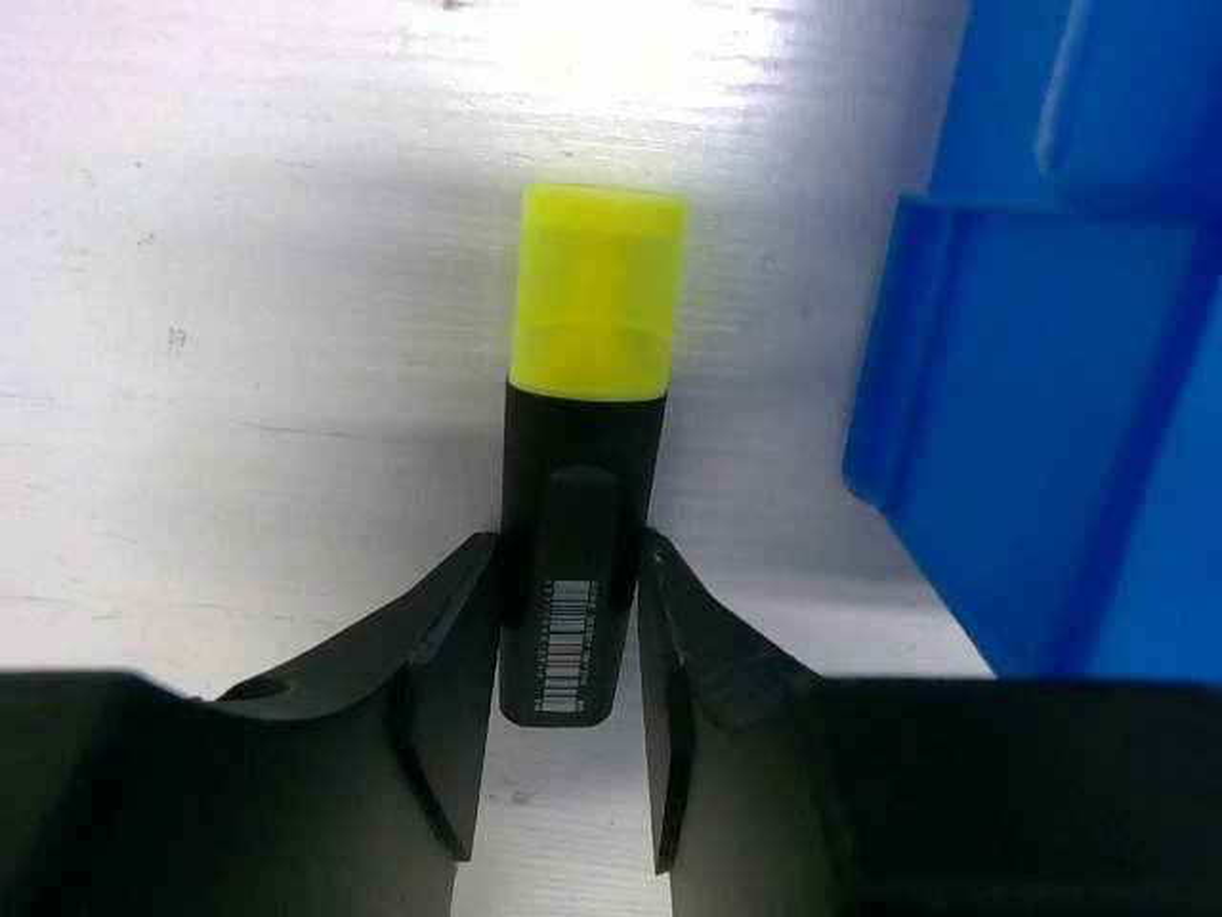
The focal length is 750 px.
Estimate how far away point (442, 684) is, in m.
0.093
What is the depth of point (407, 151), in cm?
12.3
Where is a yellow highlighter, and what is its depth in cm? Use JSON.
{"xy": [600, 258], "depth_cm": 11.2}
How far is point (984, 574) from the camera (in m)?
0.092
